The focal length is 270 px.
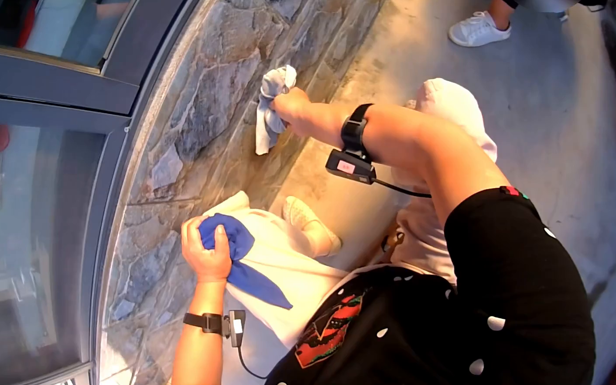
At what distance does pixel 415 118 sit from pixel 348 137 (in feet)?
0.335

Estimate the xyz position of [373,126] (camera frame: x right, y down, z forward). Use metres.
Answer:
(0.085, -0.083, 0.331)

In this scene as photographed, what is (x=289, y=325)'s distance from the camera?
48.0 cm

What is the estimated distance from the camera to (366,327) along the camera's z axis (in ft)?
0.829

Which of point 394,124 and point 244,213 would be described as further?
point 244,213

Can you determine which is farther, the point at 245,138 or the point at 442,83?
the point at 245,138

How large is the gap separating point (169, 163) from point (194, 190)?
0.370 ft

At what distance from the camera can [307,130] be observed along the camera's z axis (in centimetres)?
43.8

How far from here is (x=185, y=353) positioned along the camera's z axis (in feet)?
1.098

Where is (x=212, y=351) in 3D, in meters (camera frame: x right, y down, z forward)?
(-0.143, 0.256, 0.353)

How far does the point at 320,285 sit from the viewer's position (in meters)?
0.514

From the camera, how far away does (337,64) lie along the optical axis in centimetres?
71.6

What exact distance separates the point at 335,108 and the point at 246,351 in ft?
3.526

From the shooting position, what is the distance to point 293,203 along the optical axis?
0.872m

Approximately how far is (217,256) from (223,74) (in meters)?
0.303

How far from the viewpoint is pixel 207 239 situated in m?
0.431

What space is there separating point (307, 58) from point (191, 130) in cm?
33.6

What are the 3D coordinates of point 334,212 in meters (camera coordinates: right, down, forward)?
(0.086, 0.065, 0.870)

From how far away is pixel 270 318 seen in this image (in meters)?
0.481

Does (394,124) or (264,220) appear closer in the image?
(394,124)

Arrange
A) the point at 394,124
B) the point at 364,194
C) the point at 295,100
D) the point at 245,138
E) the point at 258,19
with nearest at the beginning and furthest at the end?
the point at 394,124
the point at 258,19
the point at 295,100
the point at 245,138
the point at 364,194

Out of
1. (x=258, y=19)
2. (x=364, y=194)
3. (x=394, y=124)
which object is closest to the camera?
(x=394, y=124)

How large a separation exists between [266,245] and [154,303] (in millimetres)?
403
